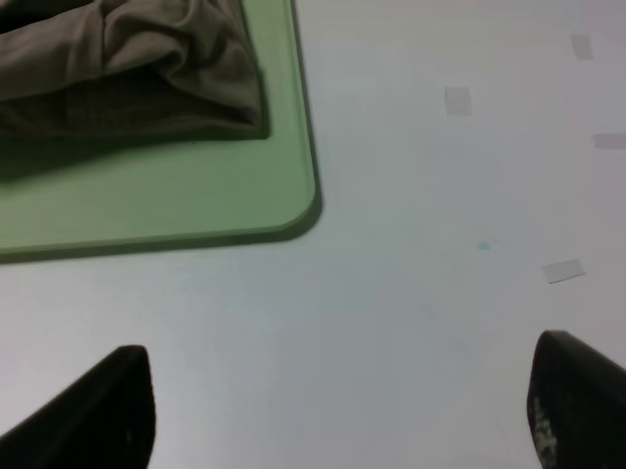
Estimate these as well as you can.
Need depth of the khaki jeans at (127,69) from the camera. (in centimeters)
38.1
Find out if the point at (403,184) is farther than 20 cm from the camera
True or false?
True.
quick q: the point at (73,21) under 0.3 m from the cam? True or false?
False.
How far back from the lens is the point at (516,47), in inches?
19.4
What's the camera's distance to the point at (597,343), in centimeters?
36.3
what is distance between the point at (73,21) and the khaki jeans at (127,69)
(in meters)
0.041
